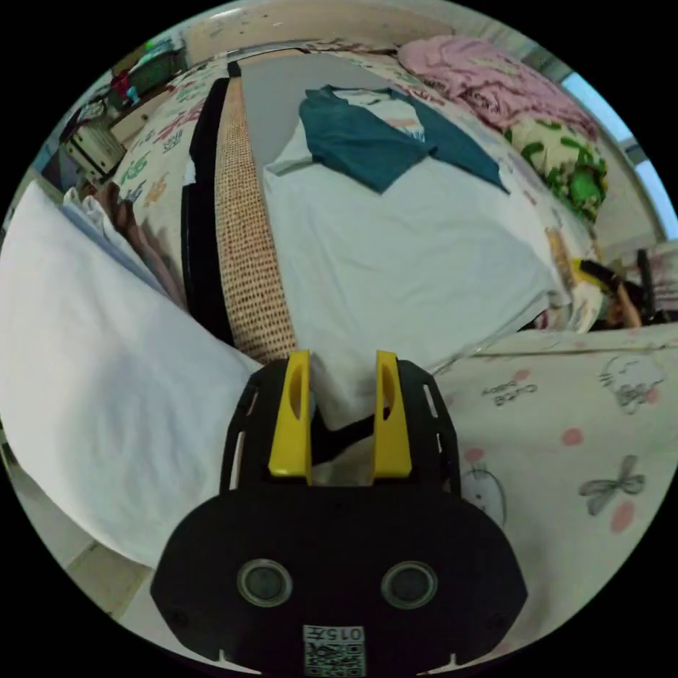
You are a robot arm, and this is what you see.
pixel (339, 196) z-depth (cm) = 30.9
distance pixel (240, 339) to pixel (298, 236) (cm) = 18.1
pixel (298, 236) distance from viewpoint (cm) = 29.2
pixel (310, 324) camera range (cm) = 28.5
